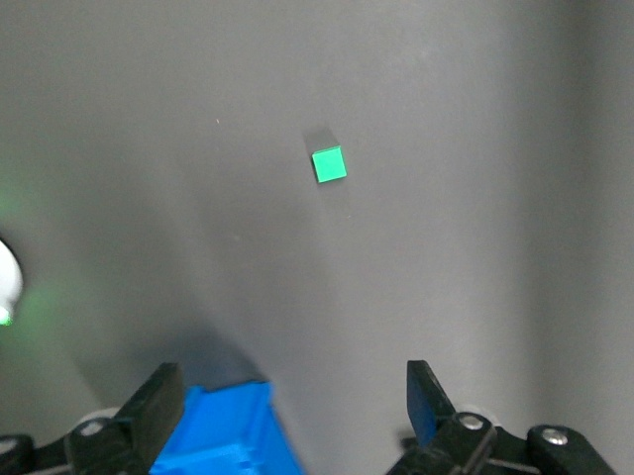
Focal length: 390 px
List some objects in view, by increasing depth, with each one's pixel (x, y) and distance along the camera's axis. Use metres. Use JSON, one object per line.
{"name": "green cube", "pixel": [329, 164], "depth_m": 0.473}
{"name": "blue plastic bin", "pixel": [234, 430], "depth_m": 0.509}

